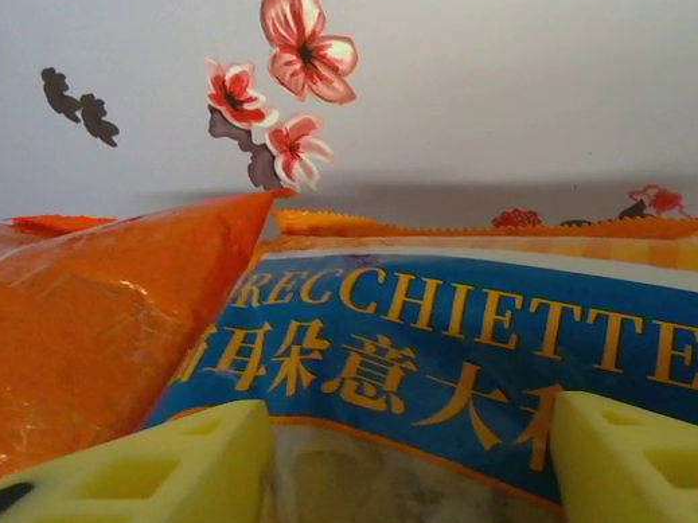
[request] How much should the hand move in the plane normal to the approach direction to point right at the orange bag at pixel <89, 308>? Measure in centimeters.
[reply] 9.8 to the left, 2.1 down
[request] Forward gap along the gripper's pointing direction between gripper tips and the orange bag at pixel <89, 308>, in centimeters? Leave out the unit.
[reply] 6.4
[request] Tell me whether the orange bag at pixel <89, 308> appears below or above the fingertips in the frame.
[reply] above
